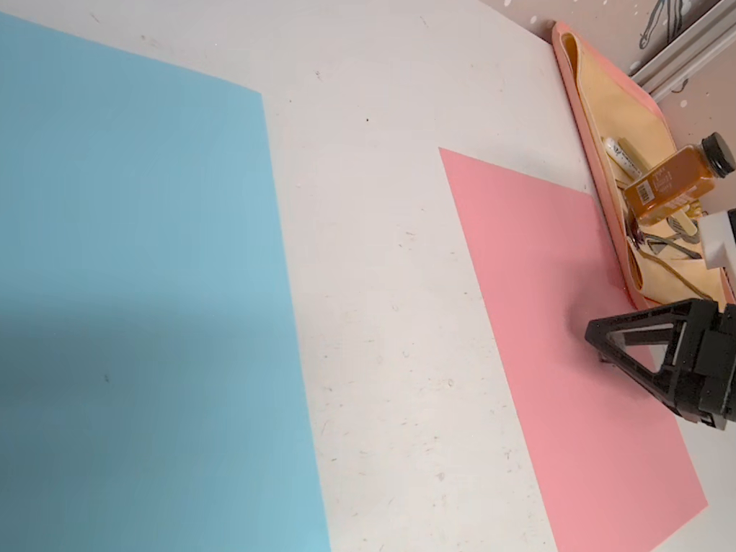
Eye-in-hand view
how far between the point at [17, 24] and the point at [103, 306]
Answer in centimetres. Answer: approximately 11.7 cm
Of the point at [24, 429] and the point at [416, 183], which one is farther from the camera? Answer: the point at [416, 183]
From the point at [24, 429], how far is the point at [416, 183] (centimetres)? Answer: approximately 23.0 cm
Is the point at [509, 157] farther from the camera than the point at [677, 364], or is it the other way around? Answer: the point at [509, 157]
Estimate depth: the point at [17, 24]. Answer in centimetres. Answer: approximately 23.9 cm
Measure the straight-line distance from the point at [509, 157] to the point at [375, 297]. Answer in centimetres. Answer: approximately 21.3 cm
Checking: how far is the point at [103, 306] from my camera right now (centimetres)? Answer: approximately 20.3 cm
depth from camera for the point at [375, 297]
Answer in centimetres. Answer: approximately 26.9 cm
